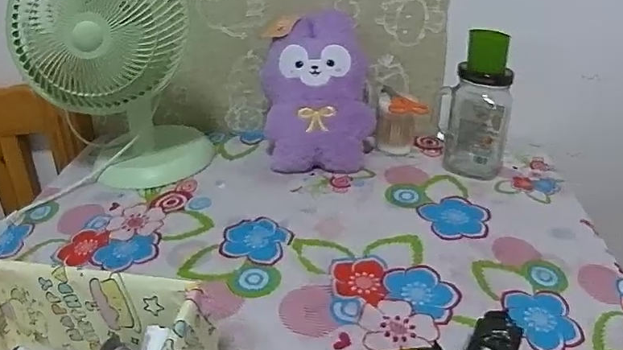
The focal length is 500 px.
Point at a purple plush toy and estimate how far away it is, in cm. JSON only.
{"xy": [320, 119], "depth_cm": 59.3}
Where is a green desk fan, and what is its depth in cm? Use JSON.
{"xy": [97, 32], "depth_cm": 44.4}
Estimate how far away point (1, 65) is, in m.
0.682
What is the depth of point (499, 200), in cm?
56.9
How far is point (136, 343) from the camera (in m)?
0.321
